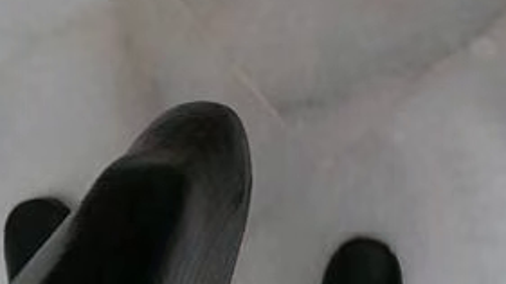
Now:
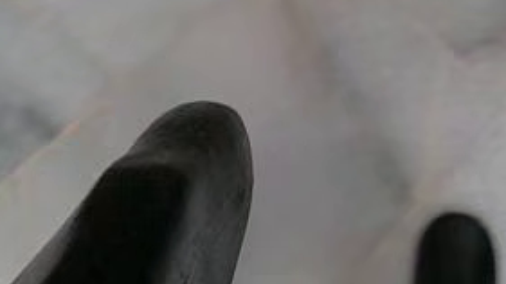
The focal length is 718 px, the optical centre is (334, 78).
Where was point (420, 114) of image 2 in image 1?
hidden
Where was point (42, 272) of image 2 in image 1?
on the gripper
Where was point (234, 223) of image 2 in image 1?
on the gripper
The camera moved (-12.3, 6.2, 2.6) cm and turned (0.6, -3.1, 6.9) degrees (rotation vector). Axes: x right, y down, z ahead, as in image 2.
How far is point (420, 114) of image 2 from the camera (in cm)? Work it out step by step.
Same point in image 1: hidden, so can't triangulate
Depth ≈ 64.1 cm
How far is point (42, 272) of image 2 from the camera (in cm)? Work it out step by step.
Same point in image 1: it moves with the camera, so can't triangulate
Depth ≈ 6.2 cm
